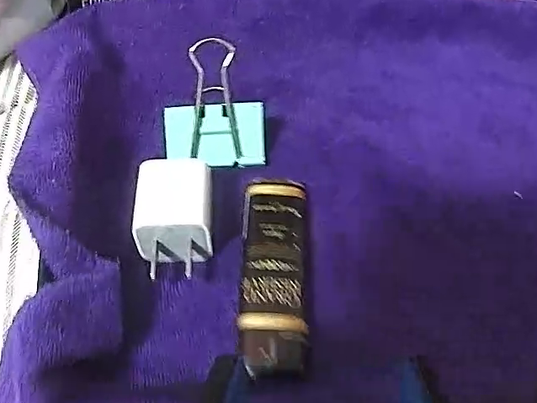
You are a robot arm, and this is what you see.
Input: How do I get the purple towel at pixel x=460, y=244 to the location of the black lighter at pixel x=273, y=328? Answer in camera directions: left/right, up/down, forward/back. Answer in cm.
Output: left by 7.3 centimeters, then down by 2.7 centimeters, then back by 4.0 centimeters
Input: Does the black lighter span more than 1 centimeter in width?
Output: yes
